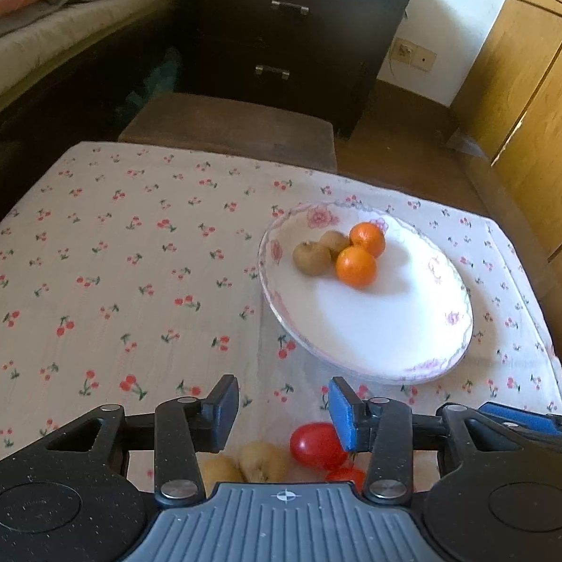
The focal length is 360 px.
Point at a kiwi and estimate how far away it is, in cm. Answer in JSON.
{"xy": [311, 257], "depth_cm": 27.8}
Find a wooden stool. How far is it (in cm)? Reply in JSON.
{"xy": [174, 120], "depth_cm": 40.8}
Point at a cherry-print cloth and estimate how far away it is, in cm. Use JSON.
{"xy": [117, 285], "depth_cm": 24.9}
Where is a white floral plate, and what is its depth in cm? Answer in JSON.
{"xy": [403, 329], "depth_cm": 28.2}
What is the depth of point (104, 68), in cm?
42.9
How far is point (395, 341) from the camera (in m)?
0.273
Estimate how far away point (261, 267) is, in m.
0.250
